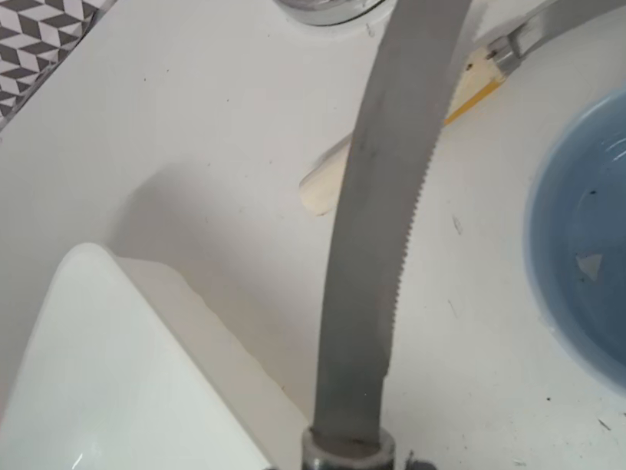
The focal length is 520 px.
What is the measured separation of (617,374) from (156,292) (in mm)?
244

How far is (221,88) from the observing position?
1.158 ft

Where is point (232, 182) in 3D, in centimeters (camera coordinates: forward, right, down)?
(34.0, -5.2, -3.3)

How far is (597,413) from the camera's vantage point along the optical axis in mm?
215

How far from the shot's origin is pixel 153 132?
0.393 m

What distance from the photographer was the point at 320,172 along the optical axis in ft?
0.915

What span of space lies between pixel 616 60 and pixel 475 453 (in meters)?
0.171

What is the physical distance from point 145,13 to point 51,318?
23.5 centimetres

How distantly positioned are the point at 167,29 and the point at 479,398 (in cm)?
32.5

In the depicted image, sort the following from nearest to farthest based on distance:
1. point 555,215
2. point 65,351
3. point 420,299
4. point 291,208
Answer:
point 555,215 < point 420,299 < point 291,208 < point 65,351

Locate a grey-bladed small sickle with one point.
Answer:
(383, 213)

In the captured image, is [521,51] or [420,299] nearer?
[521,51]

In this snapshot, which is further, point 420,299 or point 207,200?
point 207,200

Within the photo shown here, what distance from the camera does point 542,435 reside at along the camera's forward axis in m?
0.227

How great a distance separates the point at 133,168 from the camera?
0.404 m

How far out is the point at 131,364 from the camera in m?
0.387

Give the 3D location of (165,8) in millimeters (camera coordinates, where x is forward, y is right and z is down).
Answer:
(395, -116, -168)

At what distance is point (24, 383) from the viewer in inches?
15.74
